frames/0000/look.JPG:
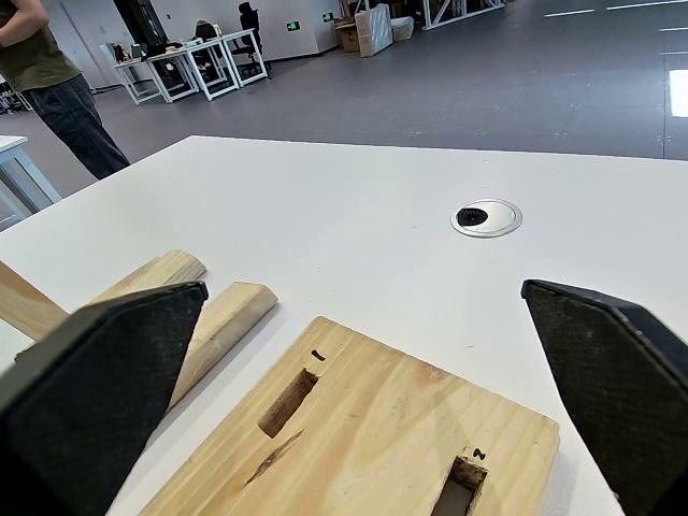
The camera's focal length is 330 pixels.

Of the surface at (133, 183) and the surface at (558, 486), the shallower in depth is the surface at (558, 486).
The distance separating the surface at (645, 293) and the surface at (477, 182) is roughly one hundred seventy-six millimetres.
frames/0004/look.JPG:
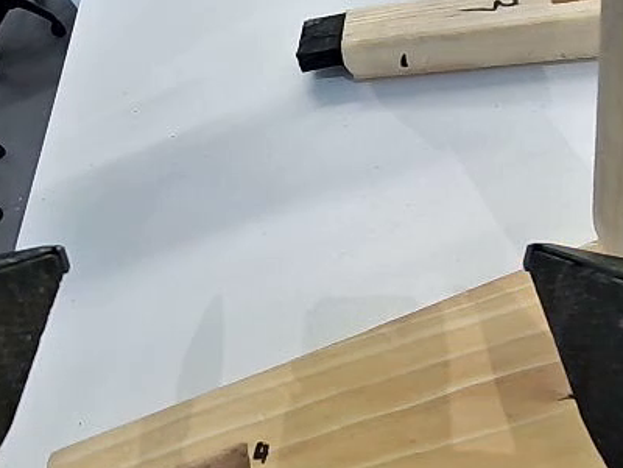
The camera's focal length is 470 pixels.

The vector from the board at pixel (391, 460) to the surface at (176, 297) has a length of one hundred twenty-two millimetres.
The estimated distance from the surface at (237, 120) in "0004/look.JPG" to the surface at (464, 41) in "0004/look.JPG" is one hundred twenty millimetres.
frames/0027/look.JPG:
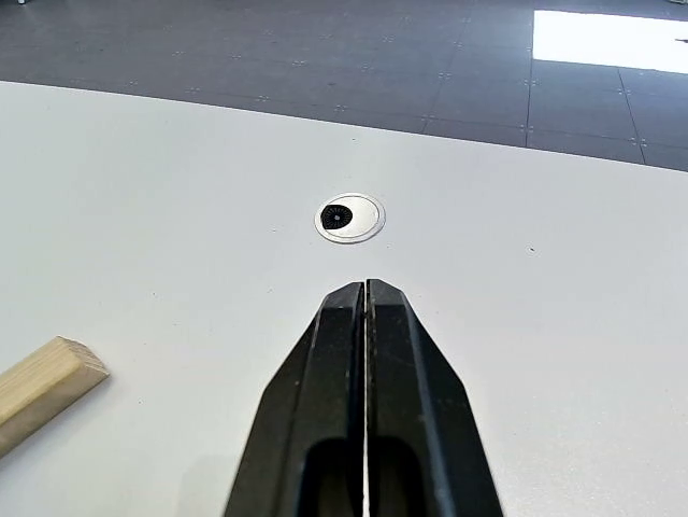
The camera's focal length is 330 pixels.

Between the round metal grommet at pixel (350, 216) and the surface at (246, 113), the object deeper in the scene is the surface at (246, 113).
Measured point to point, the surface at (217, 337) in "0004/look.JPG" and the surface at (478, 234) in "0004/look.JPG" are one hundred ten millimetres apart.
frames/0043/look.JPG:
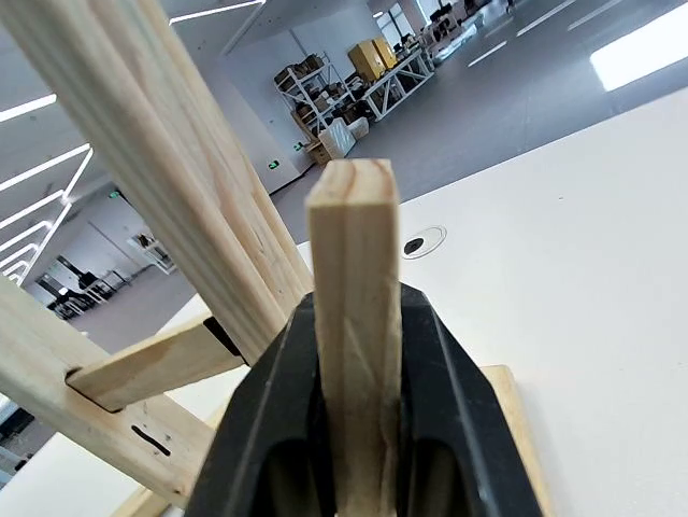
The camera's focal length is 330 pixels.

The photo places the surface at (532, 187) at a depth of three hundred twenty-five millimetres.
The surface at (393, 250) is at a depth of fifty-four millimetres.
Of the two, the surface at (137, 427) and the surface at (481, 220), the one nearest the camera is the surface at (137, 427).
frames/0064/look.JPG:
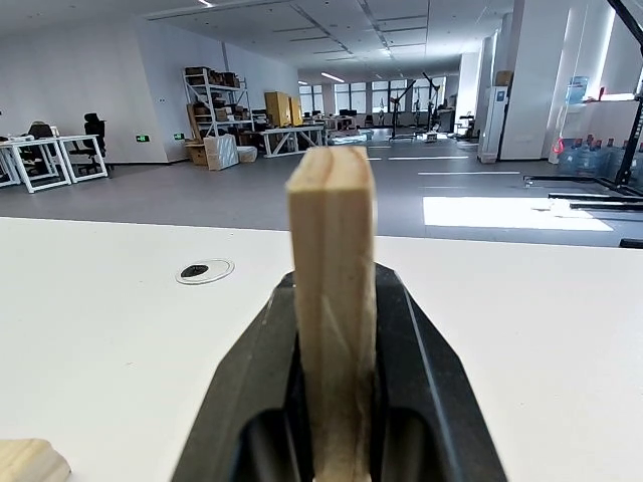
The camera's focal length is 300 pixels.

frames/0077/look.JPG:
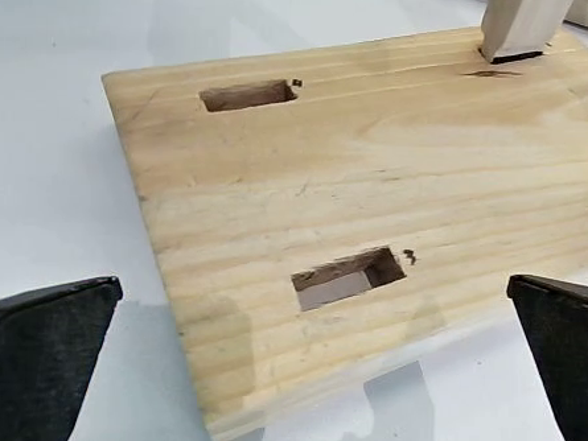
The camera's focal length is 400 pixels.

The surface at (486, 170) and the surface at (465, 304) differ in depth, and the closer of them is the surface at (465, 304).
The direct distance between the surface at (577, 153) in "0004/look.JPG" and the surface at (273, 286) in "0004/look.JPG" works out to one hundred twenty-eight millimetres.
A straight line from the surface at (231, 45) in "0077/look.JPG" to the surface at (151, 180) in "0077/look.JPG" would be one hundred thirty-one millimetres long.
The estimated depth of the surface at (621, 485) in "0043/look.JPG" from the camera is one hundred thirty-three millimetres.
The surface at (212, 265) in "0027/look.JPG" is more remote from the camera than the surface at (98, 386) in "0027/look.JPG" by fifty-four millimetres.
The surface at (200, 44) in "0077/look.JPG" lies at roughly two hundred forty-one millimetres from the camera.
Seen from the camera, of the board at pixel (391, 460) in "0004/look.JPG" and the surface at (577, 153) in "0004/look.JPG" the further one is the surface at (577, 153) in "0004/look.JPG".
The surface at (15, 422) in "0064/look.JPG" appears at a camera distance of one hundred sixty millimetres.
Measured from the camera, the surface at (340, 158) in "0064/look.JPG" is sixty-five millimetres away.
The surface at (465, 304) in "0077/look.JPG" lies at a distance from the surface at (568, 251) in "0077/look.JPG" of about fifty millimetres.
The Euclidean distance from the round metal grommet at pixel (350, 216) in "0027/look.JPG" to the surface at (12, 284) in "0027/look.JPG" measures two hundred seventy-six millimetres.
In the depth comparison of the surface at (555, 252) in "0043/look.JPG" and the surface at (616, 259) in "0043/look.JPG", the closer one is the surface at (616, 259) in "0043/look.JPG".
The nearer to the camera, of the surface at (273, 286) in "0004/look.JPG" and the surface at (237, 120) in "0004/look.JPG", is the surface at (273, 286) in "0004/look.JPG".
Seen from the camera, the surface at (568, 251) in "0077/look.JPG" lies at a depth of one hundred forty-five millimetres.
